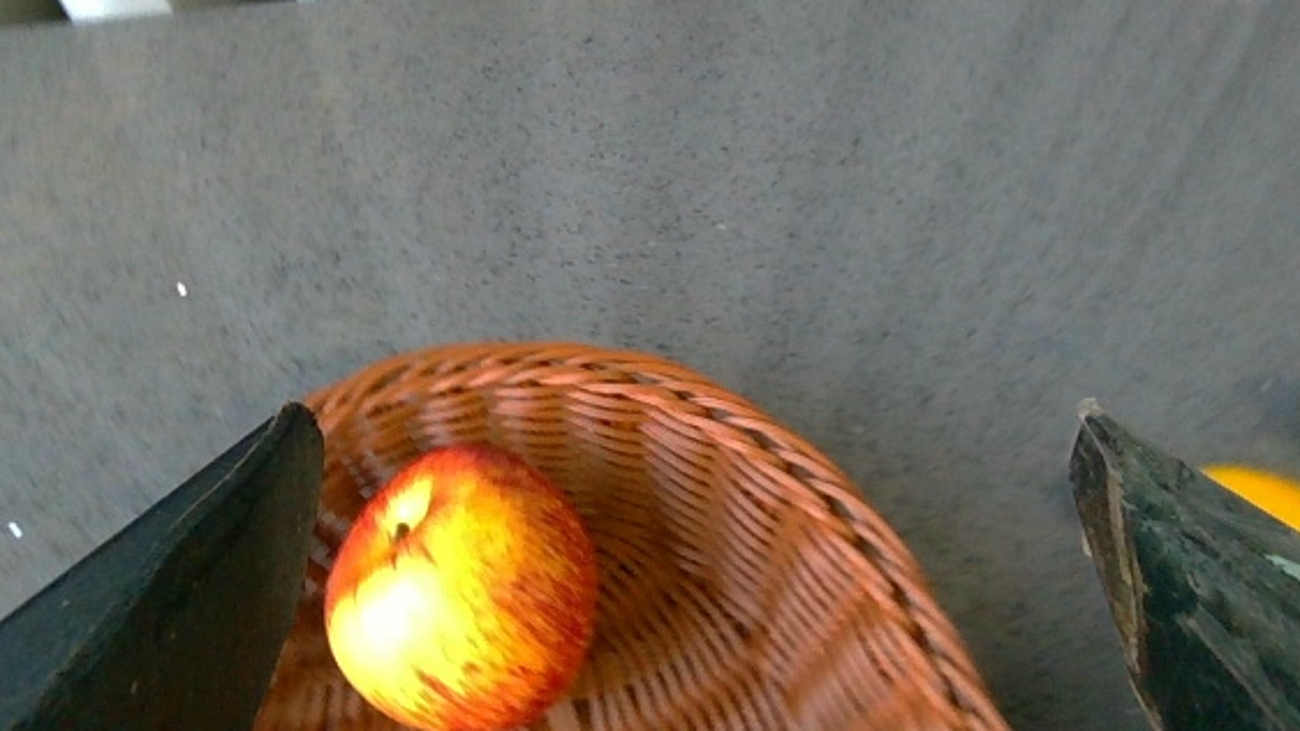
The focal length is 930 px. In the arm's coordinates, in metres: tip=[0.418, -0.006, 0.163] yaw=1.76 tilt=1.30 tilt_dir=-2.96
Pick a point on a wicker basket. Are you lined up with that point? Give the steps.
Wicker basket: pixel (776, 646)
Going straight down, the gripper lands: below the picture
Error right in the picture ≈ 0.051 m
Error up in the picture ≈ 0.054 m
Picture right, in the arm's axes = (cos(yaw), sin(yaw)) = (cos(1.76), sin(1.76)) = (-0.188, 0.982)
Picture up, in the arm's axes = (-sin(yaw), cos(yaw)) = (-0.982, -0.188)
Move = error right × picture right + error up × picture up = 0.051 × (-0.188, 0.982) + 0.054 × (-0.982, -0.188) = (-0.063, 0.040) m
Target = tip + move = (0.418, -0.006) + (-0.063, 0.040) = (0.355, 0.034) m
Distance to move = √((-0.063)² + 0.040²) = 0.075 m
Lined up (within 0.02 m)? 0.075 ≥ 0.02, so no
